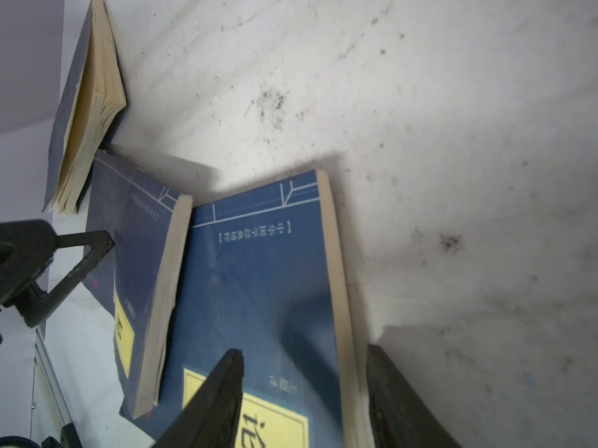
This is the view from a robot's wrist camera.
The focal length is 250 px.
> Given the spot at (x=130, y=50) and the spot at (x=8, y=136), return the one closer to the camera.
spot at (x=130, y=50)
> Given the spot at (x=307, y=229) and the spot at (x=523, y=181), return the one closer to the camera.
spot at (x=523, y=181)
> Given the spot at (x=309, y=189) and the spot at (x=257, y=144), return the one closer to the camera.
spot at (x=309, y=189)
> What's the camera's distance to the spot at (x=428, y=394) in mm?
89
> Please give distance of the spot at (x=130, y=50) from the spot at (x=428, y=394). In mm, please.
302
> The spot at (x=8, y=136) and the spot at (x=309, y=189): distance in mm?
508
